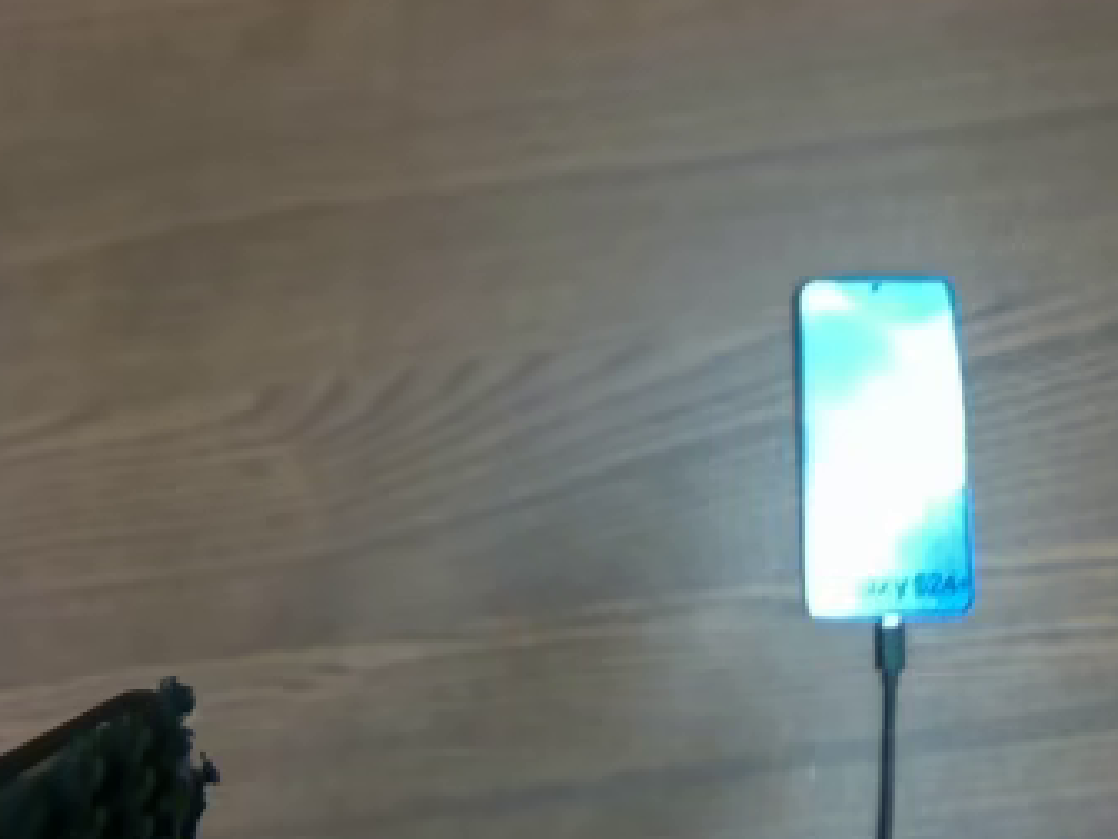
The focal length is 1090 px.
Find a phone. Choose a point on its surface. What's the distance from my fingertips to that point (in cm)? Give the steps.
Where the fingertips would meet: pixel (700, 754), depth ≈ 9.5 cm
Phone: pixel (883, 414), depth ≈ 50.4 cm
Forward = object depth − fingertip depth = 50.4 − 9.5 = 40.9 cm
Right of the fingertips ≈ 8.1 cm
Down from the fingertips ≈ -1.4 cm
Distance = √(forward² + right² + down²) = √(40.9² + 8.1² + (-1.4)²) = 41.7 cm
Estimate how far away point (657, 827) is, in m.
0.468
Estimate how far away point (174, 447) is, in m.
0.504
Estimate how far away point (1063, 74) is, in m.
0.556
